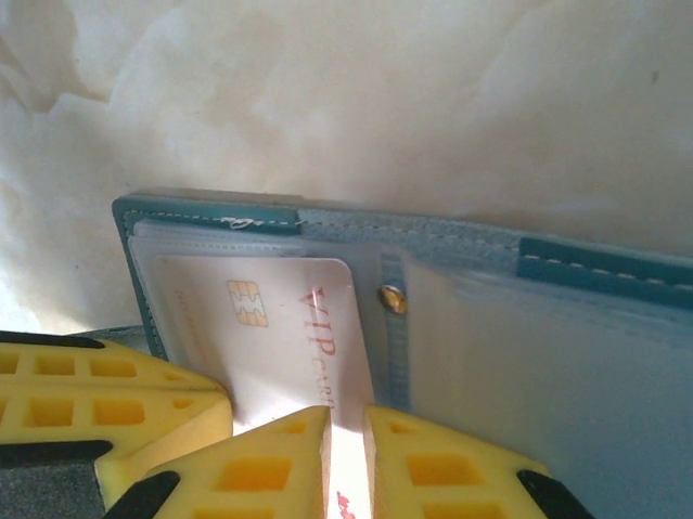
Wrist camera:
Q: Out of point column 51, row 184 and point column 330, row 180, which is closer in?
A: point column 330, row 180
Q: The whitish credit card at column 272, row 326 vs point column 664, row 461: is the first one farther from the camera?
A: yes
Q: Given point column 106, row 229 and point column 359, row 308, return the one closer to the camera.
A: point column 359, row 308
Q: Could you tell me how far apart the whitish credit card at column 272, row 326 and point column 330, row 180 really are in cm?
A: 3.5 centimetres
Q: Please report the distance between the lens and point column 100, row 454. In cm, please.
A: 7.5 centimetres
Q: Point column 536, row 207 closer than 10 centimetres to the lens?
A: yes
